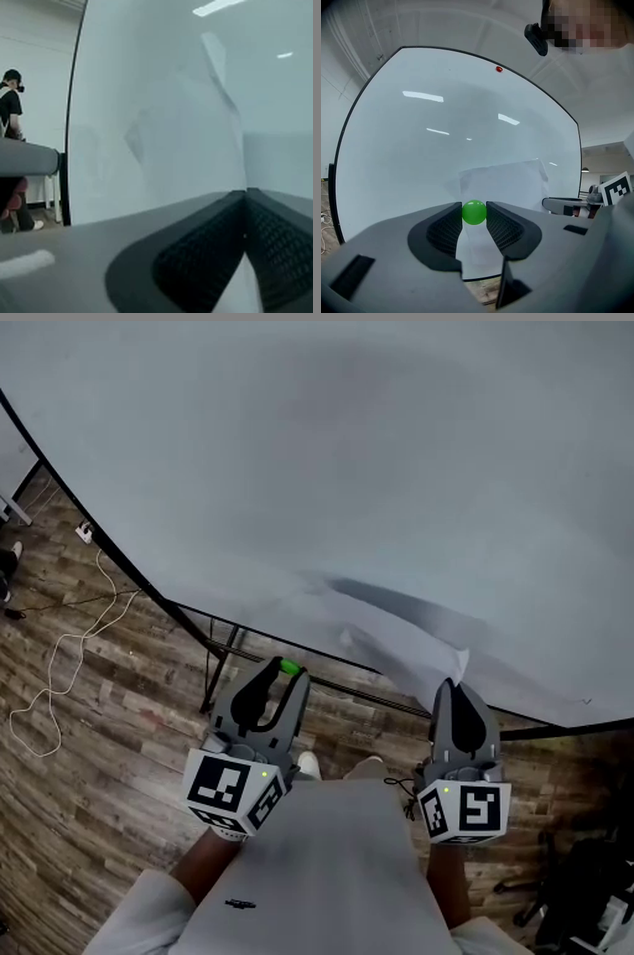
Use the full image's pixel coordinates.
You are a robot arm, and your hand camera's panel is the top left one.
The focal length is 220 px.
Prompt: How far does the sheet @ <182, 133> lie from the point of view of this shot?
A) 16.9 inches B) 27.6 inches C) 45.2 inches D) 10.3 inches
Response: D)

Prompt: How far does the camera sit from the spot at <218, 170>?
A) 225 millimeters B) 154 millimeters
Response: A)

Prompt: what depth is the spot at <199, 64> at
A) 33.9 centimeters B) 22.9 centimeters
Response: B)

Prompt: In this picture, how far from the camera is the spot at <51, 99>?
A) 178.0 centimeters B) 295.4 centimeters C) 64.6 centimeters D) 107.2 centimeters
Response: B)

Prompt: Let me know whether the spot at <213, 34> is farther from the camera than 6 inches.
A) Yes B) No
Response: A)

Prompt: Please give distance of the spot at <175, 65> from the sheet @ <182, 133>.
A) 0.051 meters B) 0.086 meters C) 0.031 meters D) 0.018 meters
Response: B)

